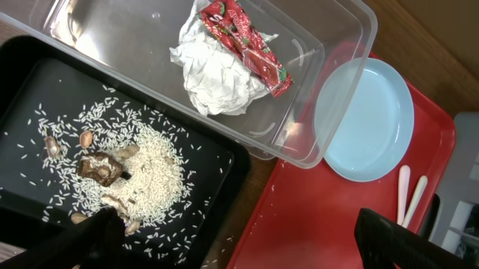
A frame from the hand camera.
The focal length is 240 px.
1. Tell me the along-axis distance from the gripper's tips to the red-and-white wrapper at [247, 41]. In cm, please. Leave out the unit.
24.1
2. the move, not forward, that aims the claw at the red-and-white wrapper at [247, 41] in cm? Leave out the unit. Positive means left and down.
(-0.9, -4.5)
